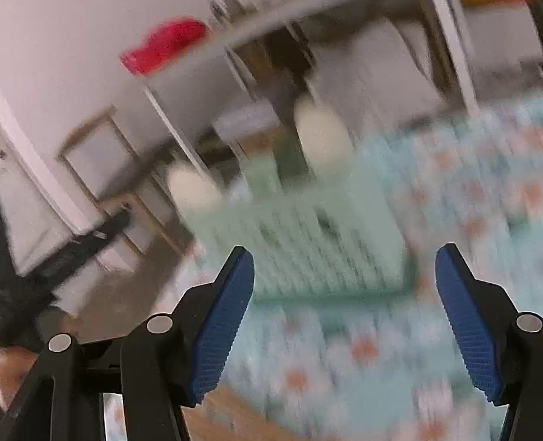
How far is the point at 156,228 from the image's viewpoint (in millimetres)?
1477

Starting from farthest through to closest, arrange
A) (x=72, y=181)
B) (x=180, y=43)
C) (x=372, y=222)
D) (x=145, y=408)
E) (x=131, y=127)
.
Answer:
(x=131, y=127)
(x=72, y=181)
(x=180, y=43)
(x=372, y=222)
(x=145, y=408)

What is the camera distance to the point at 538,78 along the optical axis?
78.8cm

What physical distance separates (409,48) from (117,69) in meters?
1.508

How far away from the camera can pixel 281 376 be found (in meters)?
0.298

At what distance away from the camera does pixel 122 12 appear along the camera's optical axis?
1710 mm

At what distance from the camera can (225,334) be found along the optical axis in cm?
9.8

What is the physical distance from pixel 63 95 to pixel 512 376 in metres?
1.906

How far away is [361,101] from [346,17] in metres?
0.645

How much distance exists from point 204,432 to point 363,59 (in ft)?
4.537

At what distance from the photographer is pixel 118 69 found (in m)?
1.725

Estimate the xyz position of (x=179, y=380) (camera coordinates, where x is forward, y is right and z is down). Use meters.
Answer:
(0.073, -0.022, 0.036)

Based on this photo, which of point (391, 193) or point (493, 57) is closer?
point (391, 193)

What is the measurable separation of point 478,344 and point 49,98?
186.8cm

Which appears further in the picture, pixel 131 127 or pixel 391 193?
pixel 131 127

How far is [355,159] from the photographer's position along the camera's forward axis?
249 mm

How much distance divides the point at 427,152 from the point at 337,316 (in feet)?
0.809

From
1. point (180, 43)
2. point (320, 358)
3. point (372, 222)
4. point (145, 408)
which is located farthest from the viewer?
point (180, 43)

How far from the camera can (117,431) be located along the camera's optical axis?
13.19 inches

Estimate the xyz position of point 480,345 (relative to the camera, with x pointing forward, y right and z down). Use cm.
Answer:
(7.2, 4.8, 3.2)

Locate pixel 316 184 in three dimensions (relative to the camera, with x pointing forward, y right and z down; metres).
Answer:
(0.251, 0.031, -0.025)

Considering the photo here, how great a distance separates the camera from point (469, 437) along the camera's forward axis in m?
0.177

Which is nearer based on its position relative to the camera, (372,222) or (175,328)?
(175,328)
